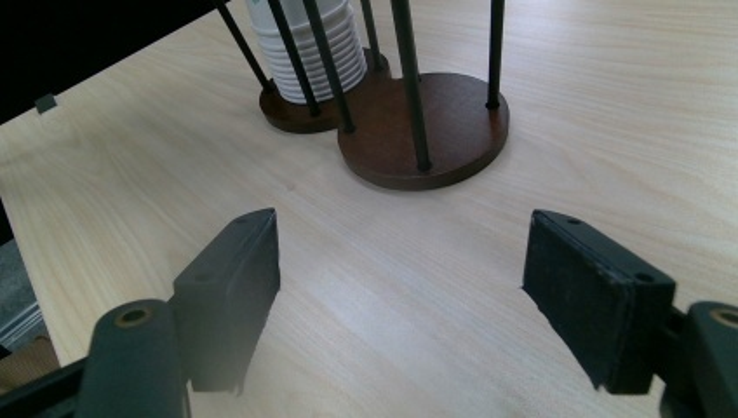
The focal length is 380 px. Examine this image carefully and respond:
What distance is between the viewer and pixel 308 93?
25.5 centimetres

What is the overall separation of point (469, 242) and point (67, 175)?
336mm

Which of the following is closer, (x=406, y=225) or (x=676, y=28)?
(x=406, y=225)

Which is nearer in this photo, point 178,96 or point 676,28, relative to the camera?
point 676,28

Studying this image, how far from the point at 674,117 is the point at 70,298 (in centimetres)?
35.8

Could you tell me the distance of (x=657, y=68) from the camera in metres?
0.238

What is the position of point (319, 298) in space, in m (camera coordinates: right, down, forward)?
(-0.023, 0.043, 0.181)

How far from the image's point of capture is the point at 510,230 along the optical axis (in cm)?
18.2

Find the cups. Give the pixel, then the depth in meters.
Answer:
(307, 56), 0.251 meters

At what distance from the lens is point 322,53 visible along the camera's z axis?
0.687ft

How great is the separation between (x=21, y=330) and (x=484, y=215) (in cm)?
147.9

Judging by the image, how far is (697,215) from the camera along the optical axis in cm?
16.6

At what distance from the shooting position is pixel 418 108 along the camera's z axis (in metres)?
0.177

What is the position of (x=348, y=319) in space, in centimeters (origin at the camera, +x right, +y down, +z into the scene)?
(-0.9, 5.0, 17.0)

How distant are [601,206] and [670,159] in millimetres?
48

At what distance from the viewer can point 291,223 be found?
0.717ft

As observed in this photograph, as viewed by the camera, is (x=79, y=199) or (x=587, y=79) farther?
(x=79, y=199)

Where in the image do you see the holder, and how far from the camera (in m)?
(436,131), 0.227 m

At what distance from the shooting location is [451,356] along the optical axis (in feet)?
0.491
